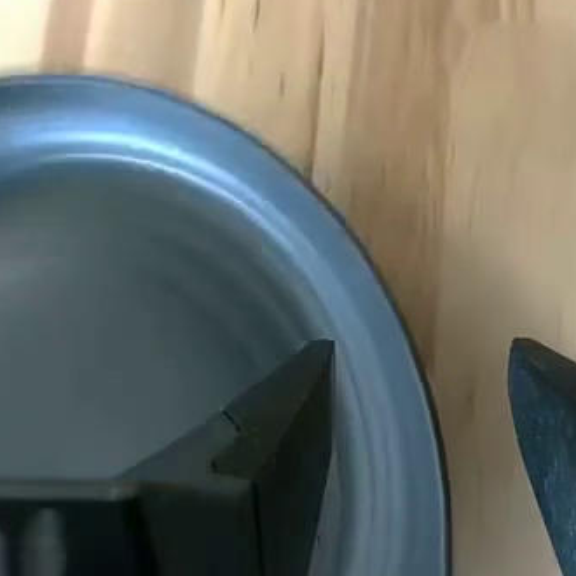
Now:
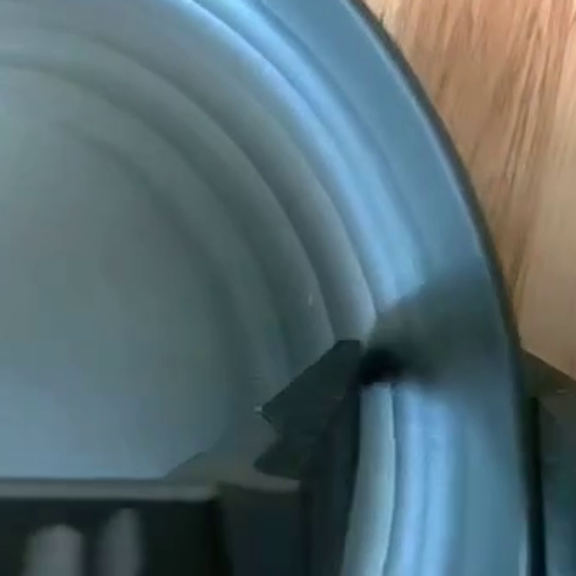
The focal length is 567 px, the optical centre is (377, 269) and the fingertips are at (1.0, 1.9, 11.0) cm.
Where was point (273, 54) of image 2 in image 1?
[255, 205]
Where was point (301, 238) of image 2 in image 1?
[286, 313]
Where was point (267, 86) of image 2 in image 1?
[255, 224]
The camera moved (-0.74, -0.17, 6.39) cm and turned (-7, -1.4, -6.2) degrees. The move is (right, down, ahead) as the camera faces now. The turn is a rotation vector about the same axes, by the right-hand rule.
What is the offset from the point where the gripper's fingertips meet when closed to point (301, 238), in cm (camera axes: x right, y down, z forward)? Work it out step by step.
Same point in image 1: (286, 313)
Lens distortion: small
Without the rotation = (286, 313) rotated by (7, 1.4, 6.2) degrees = (300, 234)
Disparity in y = 234 - 238 = -4 px, too small to triangulate
Estimated depth: about 10.6 cm
Right of the camera = (x - centre x) * depth / focal length = (301 - 377) * 10.6 / 567 = -1.4 cm
Down from the camera = (y - centre y) * depth / focal length = (238 - 269) * 10.6 / 567 = -0.6 cm
Offset = (right, down, depth) - fingertips = (-1.4, -0.6, 10.6) - (1.0, 1.9, 11.0) = (-2.4, -2.5, -0.4) cm
Would the fingertips close on that exact spot? no
